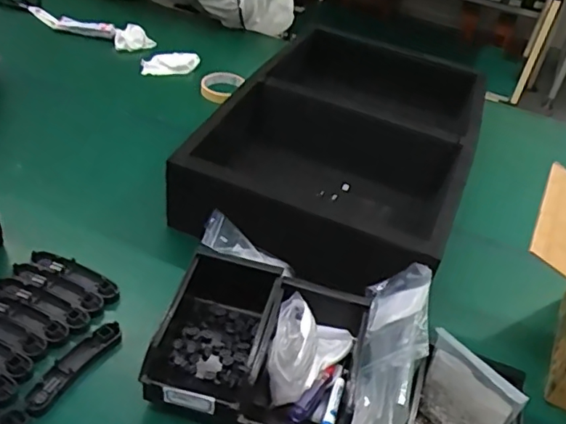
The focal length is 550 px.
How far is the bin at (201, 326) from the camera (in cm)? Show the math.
Edge pixels: (235, 257), (191, 411)
Physical span ≈ 17.6 cm
Apparent span = sqrt((235 - 191)^2 + (411 - 257)^2) = 160 px
Distance = focal length * physical span / apparent span = 550 * 17.6 / 160 = 60.5 cm
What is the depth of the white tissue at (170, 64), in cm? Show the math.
Edge pixels: (140, 65), (200, 62)
Physical span ≈ 11.9 cm
Apparent span = sqrt((200 - 140)^2 + (65 - 62)^2) = 60 px
Distance = focal length * physical span / apparent span = 550 * 11.9 / 60 = 109.1 cm
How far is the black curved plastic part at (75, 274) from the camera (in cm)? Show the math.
Edge pixels: (34, 250), (119, 298)
Physical span ≈ 11.9 cm
Apparent span = sqrt((119 - 34)^2 + (298 - 250)^2) = 98 px
Distance = focal length * physical span / apparent span = 550 * 11.9 / 98 = 66.8 cm
